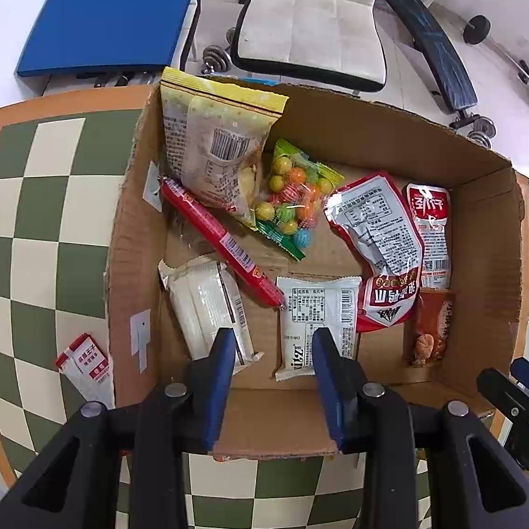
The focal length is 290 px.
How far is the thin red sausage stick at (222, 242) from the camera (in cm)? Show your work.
Physical size ≈ 15.0 cm
Opposite edges: (162, 178), (281, 305)
Apparent size = sqrt((281 - 162)^2 + (305 - 178)^2) = 174 px
Distance from the camera = focal length * physical size / apparent size = 290 * 15.0 / 174 = 25.0 cm
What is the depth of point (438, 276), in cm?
28.9
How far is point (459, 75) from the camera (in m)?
1.106
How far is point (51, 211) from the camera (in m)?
0.243
